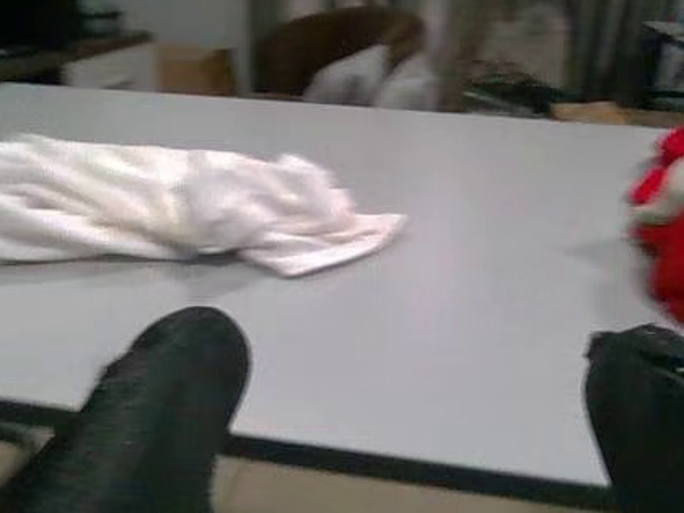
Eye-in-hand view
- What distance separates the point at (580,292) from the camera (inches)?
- 17.3 inches
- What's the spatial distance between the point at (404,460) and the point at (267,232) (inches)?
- 8.6 inches
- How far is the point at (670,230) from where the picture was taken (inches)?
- 16.6 inches
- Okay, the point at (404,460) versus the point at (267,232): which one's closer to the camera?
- The point at (404,460)
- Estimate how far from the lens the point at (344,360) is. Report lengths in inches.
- 14.5 inches
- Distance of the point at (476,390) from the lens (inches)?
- 13.5 inches
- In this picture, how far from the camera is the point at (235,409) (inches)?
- 4.0 inches
